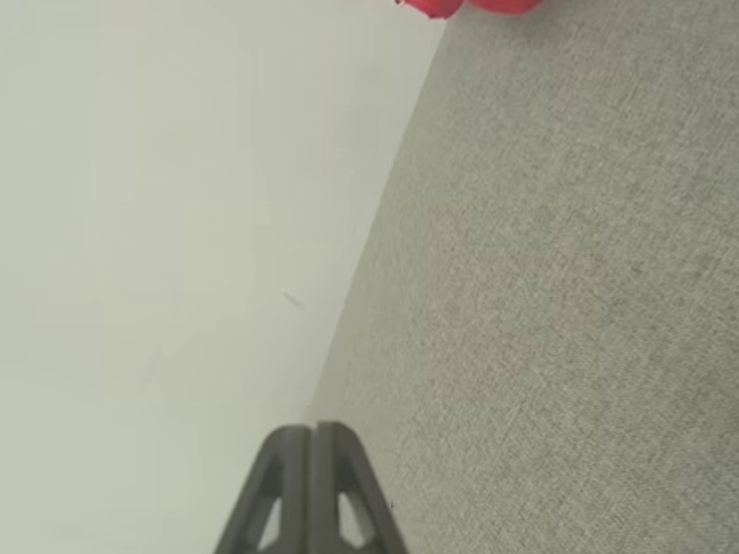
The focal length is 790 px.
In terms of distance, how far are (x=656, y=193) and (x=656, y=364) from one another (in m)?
0.051

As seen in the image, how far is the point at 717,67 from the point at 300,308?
1.508ft

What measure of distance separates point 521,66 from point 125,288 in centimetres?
38.0

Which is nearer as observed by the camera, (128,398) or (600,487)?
(600,487)

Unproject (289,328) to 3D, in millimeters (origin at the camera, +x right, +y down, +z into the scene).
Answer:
(-68, 43, 649)

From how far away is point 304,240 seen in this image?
634mm

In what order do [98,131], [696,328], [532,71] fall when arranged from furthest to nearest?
[98,131], [532,71], [696,328]

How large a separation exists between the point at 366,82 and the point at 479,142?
249 mm

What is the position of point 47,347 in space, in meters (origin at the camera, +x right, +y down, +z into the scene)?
(-0.261, 0.056, 0.617)

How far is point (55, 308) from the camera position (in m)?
0.612

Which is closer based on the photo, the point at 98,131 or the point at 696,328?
the point at 696,328

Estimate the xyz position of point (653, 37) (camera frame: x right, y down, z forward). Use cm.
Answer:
(8.4, -7.0, 25.4)

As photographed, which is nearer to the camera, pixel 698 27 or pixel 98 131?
pixel 698 27

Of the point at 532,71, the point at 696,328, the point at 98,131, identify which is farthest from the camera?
the point at 98,131

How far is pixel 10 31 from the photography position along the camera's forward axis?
56.6 cm

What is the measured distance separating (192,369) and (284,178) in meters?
0.174

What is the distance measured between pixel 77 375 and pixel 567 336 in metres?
0.491

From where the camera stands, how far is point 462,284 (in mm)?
350

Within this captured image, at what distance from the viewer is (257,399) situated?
2.165 feet

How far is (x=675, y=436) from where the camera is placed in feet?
0.608

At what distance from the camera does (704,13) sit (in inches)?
9.09

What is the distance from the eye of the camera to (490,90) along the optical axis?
0.391 meters

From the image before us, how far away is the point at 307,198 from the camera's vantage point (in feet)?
2.055
